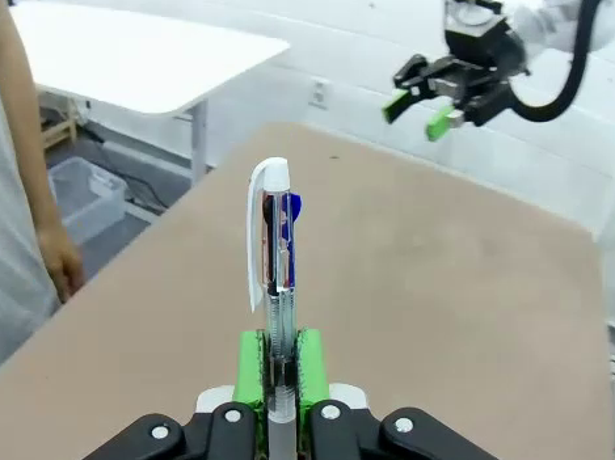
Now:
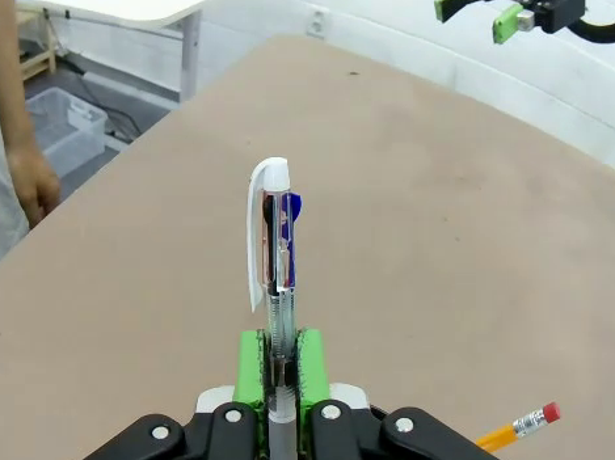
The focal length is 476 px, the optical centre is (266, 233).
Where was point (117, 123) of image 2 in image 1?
[135, 190]
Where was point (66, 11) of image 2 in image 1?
[86, 101]
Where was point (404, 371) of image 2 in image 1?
hidden
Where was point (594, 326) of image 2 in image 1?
[526, 370]
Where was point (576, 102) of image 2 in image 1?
[565, 153]
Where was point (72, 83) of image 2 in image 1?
[92, 151]
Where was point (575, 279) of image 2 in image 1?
[512, 330]
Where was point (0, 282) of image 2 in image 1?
[36, 339]
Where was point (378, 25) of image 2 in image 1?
[374, 92]
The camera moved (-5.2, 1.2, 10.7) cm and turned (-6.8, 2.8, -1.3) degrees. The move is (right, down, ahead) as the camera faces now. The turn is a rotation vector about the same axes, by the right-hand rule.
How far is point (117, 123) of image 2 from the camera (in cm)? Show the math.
Same point in image 1: (135, 190)
Lens distortion: too large to triangulate
Estimated depth ≈ 179.8 cm
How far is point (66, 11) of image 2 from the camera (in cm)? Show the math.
Same point in image 1: (86, 101)
Lens distortion: too large to triangulate
Estimated depth ≈ 70.1 cm
